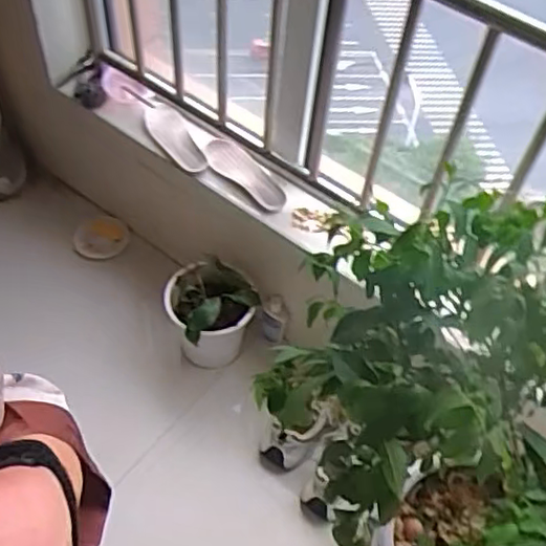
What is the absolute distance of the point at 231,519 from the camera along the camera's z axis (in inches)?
56.30

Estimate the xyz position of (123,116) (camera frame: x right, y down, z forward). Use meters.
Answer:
(-0.350, -0.365, 1.560)

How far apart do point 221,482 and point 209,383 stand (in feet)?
0.759

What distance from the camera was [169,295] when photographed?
1.498 m

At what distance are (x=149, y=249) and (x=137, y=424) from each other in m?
0.438

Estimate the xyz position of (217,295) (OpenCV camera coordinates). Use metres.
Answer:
(-0.121, 0.048, 1.465)

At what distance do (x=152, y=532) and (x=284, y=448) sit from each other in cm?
33.9

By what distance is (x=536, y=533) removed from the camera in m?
0.680

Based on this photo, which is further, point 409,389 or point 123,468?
point 123,468

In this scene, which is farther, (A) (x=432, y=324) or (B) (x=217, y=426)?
(B) (x=217, y=426)

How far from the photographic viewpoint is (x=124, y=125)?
1.552m

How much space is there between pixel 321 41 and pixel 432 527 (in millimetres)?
844

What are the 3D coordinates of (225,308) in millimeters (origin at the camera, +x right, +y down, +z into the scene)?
(-103, 78, 1472)

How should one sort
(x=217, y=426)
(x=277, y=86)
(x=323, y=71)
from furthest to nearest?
(x=217, y=426) → (x=277, y=86) → (x=323, y=71)

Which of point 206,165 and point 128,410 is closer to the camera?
point 206,165

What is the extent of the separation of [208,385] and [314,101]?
70.7 centimetres

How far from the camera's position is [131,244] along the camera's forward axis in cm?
175.8

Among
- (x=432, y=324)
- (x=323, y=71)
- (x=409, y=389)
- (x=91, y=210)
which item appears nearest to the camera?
(x=409, y=389)

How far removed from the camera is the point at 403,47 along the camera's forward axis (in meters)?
0.982

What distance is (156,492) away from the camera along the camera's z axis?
1.496m

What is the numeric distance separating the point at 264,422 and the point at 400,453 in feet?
2.586

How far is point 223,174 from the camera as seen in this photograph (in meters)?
1.437

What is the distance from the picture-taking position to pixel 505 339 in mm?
742
